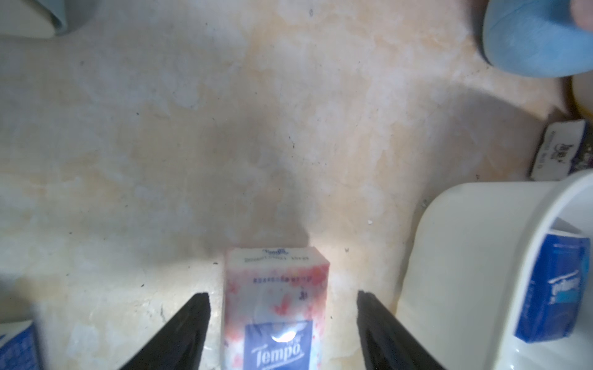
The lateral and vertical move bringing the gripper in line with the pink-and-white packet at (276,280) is 0.5 cm left and 0.9 cm up.
